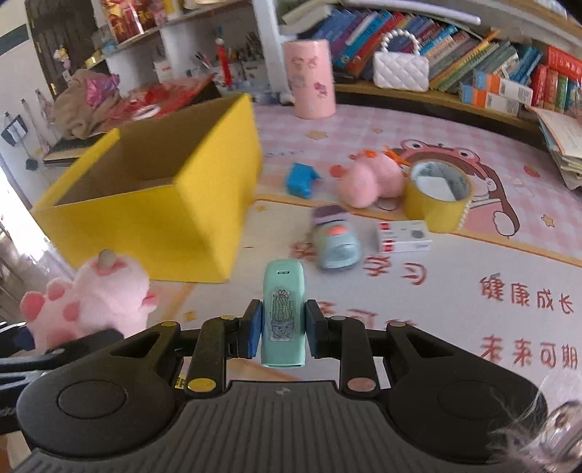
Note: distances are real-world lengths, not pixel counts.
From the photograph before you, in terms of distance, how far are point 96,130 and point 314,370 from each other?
885 millimetres

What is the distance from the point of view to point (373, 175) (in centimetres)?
28.0

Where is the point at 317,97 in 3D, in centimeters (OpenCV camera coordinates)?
(7.0, -27.8, 47.1)

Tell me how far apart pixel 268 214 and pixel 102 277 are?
0.681 feet

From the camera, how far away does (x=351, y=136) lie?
433 mm

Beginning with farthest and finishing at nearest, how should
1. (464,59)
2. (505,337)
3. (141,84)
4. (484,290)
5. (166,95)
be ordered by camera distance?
(141,84) → (166,95) → (464,59) → (484,290) → (505,337)

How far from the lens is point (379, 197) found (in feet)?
1.018

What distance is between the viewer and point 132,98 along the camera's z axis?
2.474ft

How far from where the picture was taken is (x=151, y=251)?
9.21 inches

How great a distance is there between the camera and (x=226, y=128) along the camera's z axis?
25.4cm

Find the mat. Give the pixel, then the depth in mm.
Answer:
(473, 255), 231 mm

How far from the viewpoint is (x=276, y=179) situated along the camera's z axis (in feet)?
1.210

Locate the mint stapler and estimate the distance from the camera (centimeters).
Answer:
[283, 313], 12.8 centimeters

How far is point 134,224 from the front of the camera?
207 millimetres

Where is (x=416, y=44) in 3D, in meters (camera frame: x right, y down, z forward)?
(0.292, -0.423, 0.412)

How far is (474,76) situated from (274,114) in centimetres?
47.2

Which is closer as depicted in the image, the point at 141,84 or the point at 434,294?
the point at 434,294

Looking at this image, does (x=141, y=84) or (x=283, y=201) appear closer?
(x=283, y=201)

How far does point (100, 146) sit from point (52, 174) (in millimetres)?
2523
